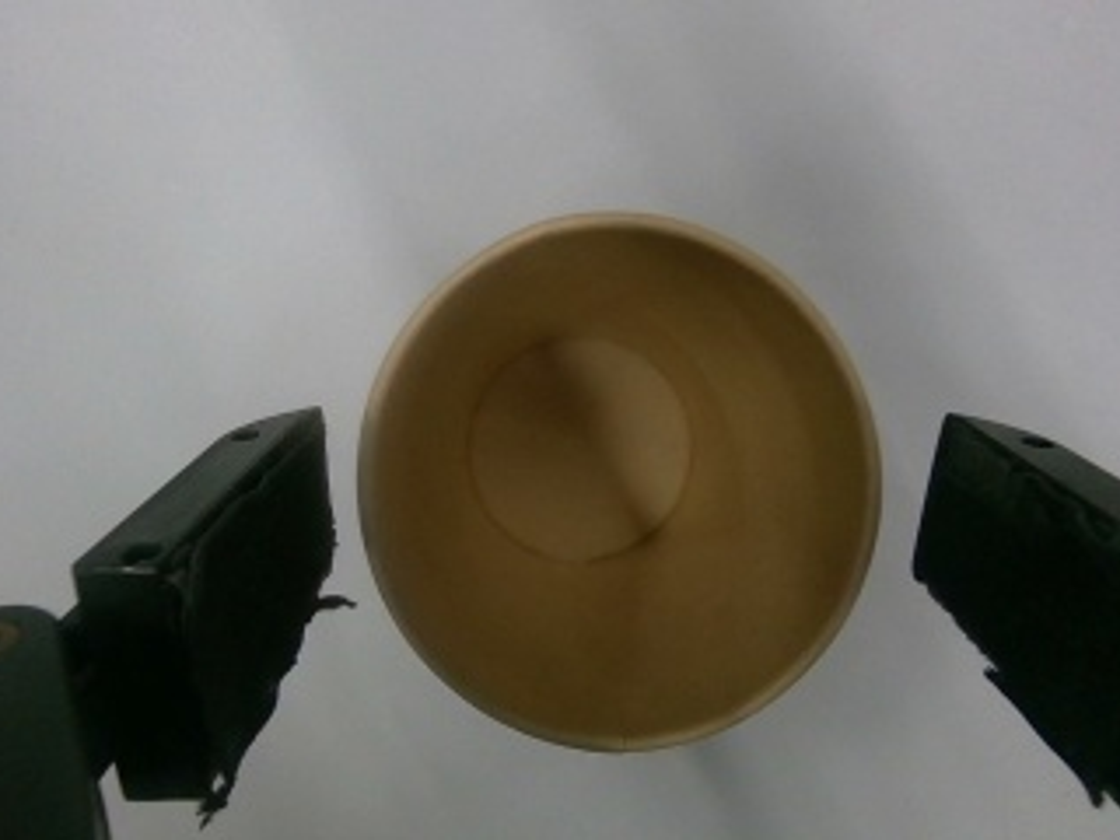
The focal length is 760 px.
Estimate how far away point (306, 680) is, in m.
0.185
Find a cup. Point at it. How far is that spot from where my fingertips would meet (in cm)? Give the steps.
Where the fingertips would meet: at (608, 463), depth ≈ 11.2 cm
Cup: at (617, 477), depth ≈ 18.0 cm
Forward = object depth - fingertip depth = 18.0 - 11.2 = 6.8 cm
Right of the fingertips ≈ 0.8 cm
Down from the fingertips ≈ 0.7 cm
Straight-line distance = √(forward² + right² + down²) = √(6.8² + 0.8² + 0.7²) = 6.9 cm
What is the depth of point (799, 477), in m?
0.113
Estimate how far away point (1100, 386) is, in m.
0.189
